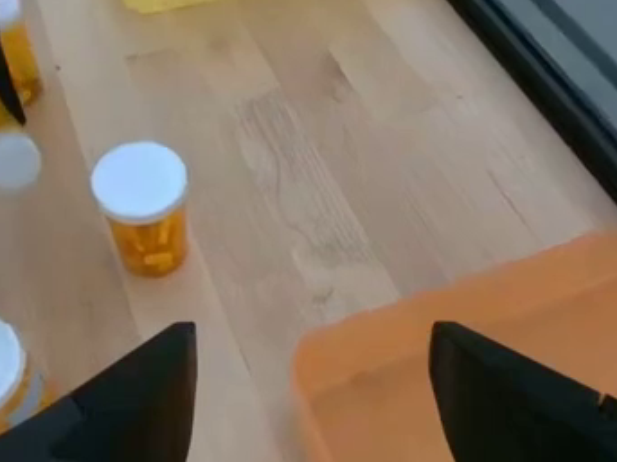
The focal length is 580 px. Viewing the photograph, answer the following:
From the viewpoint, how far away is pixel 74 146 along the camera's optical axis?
1.164ft

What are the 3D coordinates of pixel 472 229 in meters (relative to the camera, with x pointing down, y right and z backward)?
(-0.001, 0.096, -0.355)

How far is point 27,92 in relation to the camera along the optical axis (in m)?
0.36

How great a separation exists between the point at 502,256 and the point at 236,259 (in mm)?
153

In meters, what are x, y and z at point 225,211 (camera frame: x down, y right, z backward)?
(-0.011, -0.049, -0.342)

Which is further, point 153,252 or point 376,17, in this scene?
point 376,17

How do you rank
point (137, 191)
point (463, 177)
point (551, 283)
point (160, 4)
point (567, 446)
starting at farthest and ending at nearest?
point (160, 4)
point (463, 177)
point (551, 283)
point (137, 191)
point (567, 446)

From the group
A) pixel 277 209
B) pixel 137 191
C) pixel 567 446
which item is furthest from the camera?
pixel 277 209

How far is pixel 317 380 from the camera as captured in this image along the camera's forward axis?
0.29 m

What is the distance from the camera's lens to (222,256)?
0.33 m

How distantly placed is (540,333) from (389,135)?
0.15 metres

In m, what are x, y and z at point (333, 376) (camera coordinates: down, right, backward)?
(0.073, 0.012, -0.294)

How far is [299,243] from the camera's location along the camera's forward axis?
336mm

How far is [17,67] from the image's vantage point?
34.5 centimetres

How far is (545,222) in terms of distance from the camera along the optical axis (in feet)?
1.19

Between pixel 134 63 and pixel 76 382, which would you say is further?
pixel 134 63

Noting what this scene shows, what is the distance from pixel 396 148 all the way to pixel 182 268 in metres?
0.16

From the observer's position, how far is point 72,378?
0.915 ft

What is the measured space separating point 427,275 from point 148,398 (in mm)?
275

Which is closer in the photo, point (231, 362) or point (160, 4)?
point (231, 362)

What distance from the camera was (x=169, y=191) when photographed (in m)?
0.27

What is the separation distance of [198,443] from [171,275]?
91 millimetres

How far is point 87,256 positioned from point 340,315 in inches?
5.66
